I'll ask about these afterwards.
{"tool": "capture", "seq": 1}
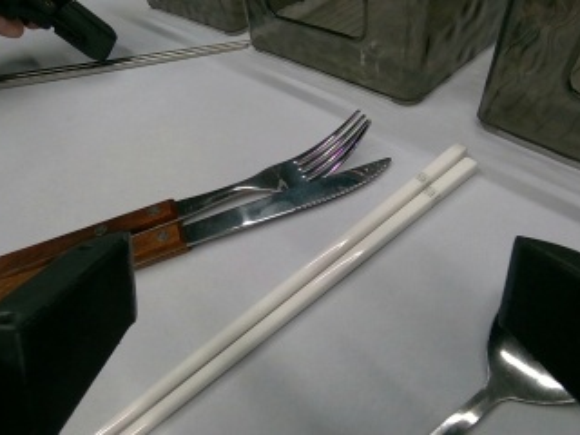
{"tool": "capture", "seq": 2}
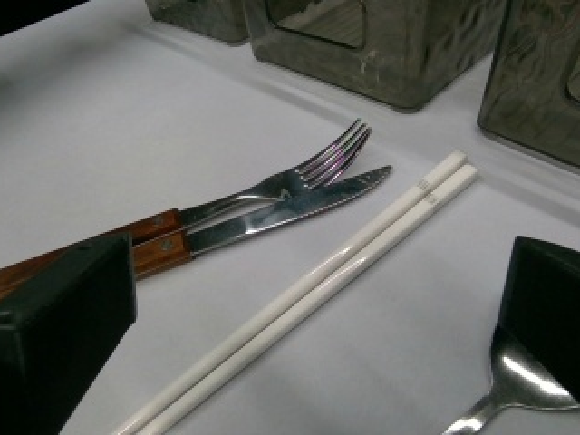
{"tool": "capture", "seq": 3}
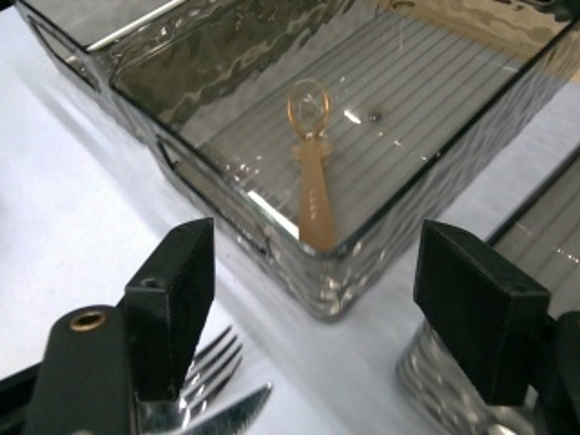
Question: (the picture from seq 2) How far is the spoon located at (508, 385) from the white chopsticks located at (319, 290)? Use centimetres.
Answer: 7.1 cm

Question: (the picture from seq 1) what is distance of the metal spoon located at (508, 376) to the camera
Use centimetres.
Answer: 12.7 cm

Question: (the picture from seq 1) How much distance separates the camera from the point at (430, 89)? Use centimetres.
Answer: 23.1 cm

